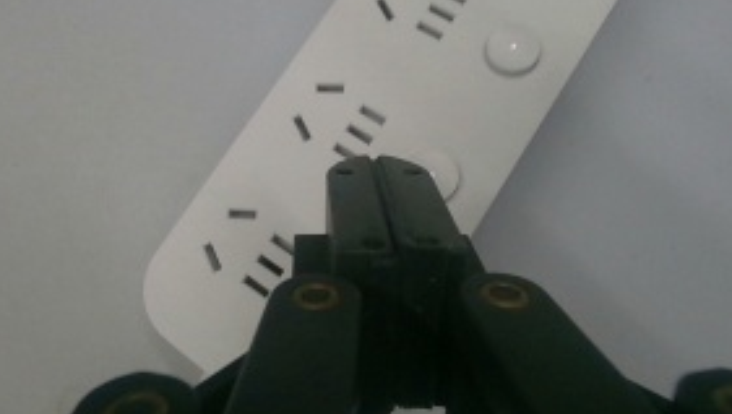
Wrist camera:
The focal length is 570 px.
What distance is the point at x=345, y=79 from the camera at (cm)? 15.5cm
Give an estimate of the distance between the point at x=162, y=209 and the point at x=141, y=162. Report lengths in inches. 0.7in
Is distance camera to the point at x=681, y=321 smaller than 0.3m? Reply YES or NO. YES
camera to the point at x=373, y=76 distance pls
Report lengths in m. 0.155m
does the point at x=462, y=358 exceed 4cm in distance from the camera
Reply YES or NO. YES
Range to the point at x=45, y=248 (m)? 0.181m
